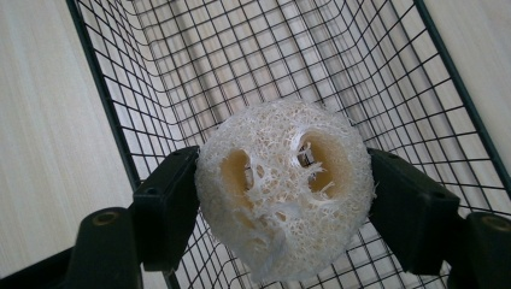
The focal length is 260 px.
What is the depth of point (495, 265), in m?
0.049
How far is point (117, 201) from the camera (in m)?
0.192
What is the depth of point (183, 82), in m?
0.196
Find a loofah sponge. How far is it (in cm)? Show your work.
Pixel: (285, 177)
Opposite edges: (229, 118), (343, 250)
Size in the image = sqrt((343 - 229)^2 + (250 - 118)^2) = 174 px
Real size: about 5.5 cm
Distance = focal length * real size / size in the image = 260 * 5.5 / 174 = 8.2 cm
